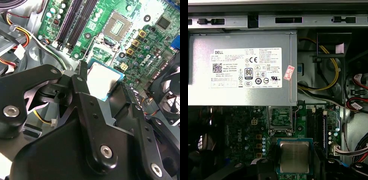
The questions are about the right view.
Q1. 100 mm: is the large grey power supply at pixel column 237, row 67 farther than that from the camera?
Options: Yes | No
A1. Yes

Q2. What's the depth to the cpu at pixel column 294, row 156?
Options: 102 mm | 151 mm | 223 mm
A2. 151 mm

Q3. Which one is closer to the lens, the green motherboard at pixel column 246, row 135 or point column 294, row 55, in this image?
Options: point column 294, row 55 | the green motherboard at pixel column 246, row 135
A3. point column 294, row 55

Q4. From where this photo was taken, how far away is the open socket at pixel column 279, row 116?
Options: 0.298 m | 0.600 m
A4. 0.298 m

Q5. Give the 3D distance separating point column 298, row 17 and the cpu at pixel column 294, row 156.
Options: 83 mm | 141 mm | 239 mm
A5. 141 mm

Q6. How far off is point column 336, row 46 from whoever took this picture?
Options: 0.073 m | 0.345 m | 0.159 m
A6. 0.159 m

